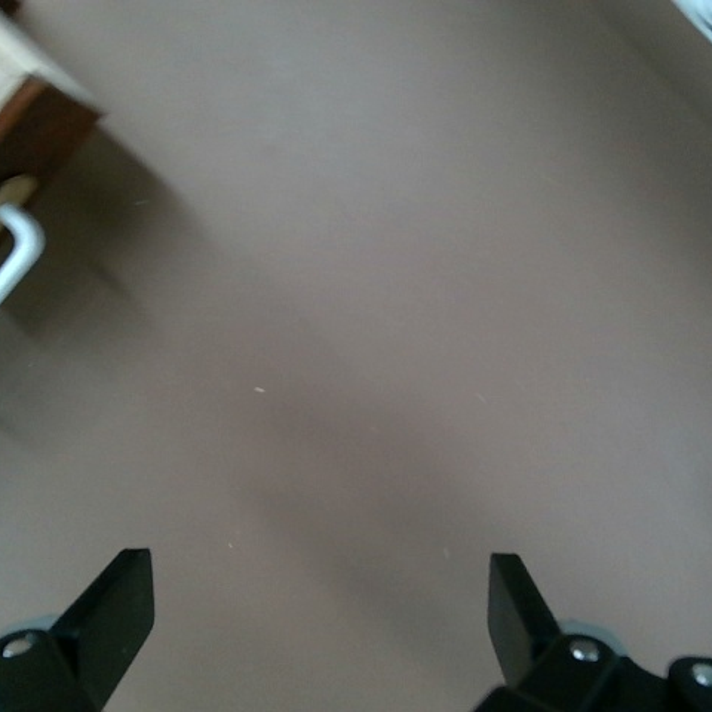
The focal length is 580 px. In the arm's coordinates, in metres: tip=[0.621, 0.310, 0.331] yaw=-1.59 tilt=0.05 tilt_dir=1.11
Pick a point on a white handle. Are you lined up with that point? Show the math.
White handle: pixel (25, 230)
Spot straight below the gripper: (364, 389)
Error right in the image ≈ -0.207 m
Error up in the image ≈ 0.123 m
Image right, in the arm's axes = (cos(yaw), sin(yaw)) = (cos(-1.59), sin(-1.59)) = (-0.019, -1.000)
Image up, in the arm's axes = (-sin(yaw), cos(yaw)) = (1.000, -0.019)
Move = error right × image right + error up × image up = -0.207 × (-0.019, -1.000) + 0.123 × (1.000, -0.019) = (0.127, 0.205) m
Goal = tip + move = (0.621, 0.310) + (0.127, 0.205) = (0.748, 0.515) m
Distance to move = √(0.127² + 0.205²) = 0.241 m
Lined up (within 0.02 m)? 0.241 ≥ 0.02, so no
